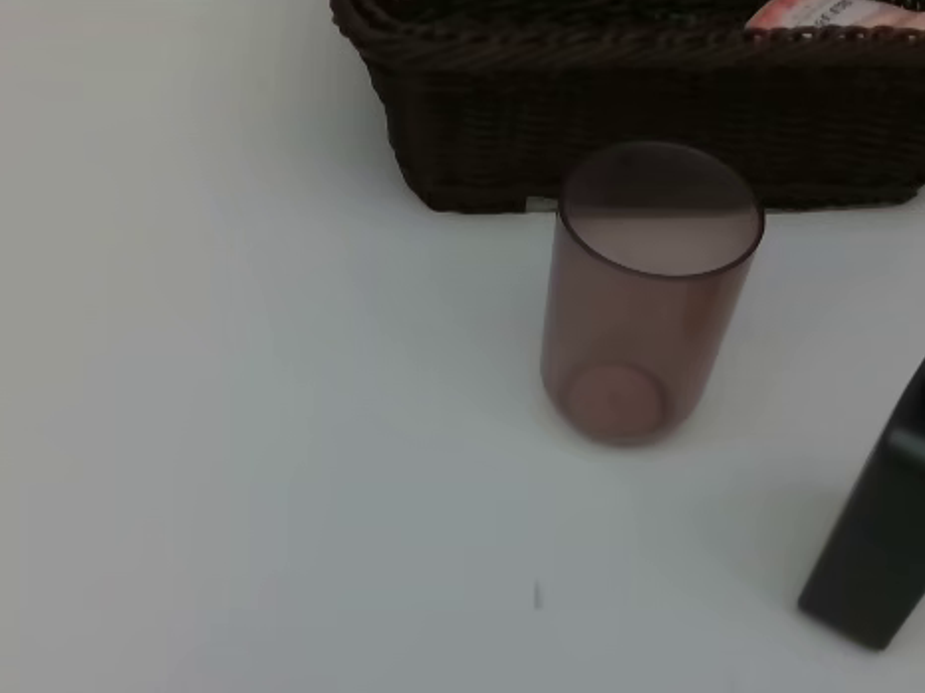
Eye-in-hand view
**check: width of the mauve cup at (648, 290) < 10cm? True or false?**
true

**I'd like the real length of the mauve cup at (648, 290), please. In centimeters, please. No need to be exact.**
Approximately 11cm.

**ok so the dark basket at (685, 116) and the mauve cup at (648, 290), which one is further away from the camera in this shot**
The dark basket is farther.

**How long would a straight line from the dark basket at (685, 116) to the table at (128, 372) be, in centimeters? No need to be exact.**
The distance is about 24cm.

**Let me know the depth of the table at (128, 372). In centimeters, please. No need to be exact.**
Looks like 47cm.

